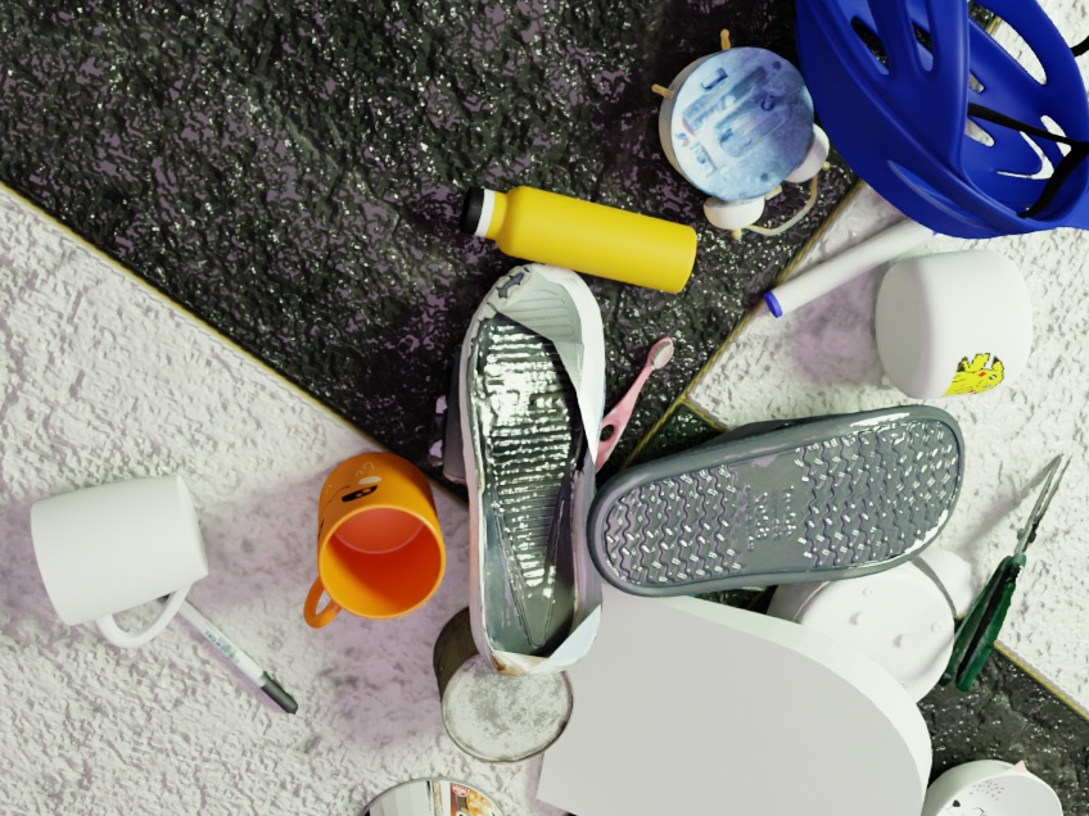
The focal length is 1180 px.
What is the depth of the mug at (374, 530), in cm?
75.6
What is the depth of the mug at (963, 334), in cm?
77.3
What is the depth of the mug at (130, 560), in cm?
74.8
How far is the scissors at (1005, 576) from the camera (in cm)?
86.3
